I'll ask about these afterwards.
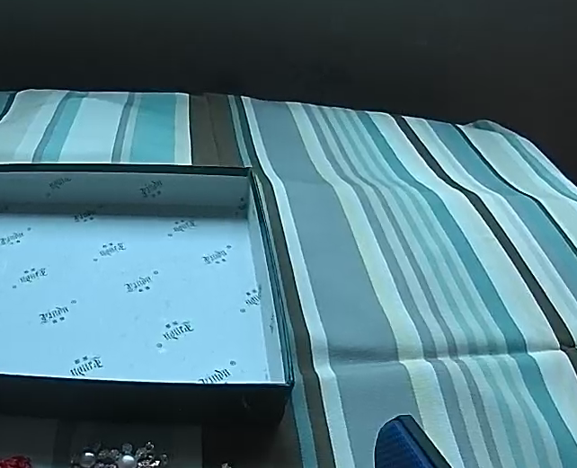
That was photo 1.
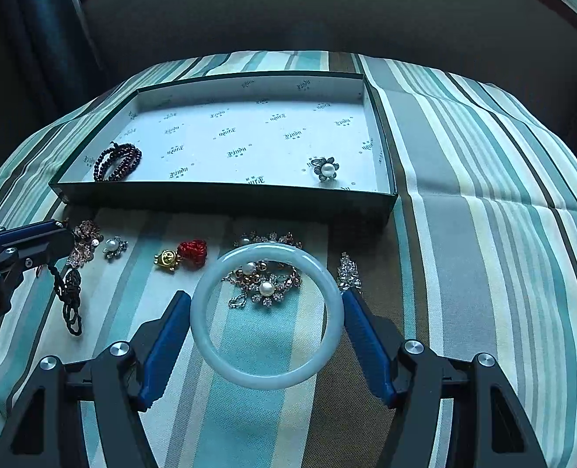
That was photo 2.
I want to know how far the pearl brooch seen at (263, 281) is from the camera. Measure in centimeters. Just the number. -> 16.7
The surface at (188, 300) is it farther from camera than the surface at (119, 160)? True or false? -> False.
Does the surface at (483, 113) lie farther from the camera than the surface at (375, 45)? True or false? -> False.
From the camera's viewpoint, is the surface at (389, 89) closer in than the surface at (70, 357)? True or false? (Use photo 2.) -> False.
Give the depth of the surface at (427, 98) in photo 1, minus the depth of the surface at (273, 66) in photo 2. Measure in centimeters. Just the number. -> 57.3
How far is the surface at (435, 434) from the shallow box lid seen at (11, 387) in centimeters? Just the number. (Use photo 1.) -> 22.9
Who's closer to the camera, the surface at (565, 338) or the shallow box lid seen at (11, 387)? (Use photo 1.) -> shallow box lid seen at (11, 387)
